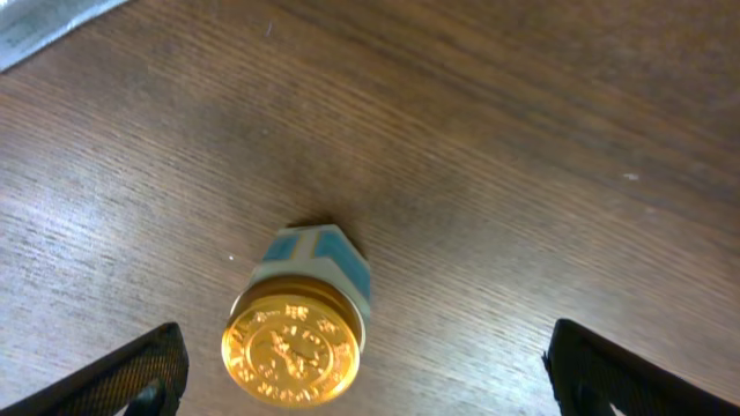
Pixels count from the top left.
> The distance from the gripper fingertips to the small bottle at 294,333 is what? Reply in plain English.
Measured at the fingertips, my distance to the small bottle at 294,333 is 19 millimeters.
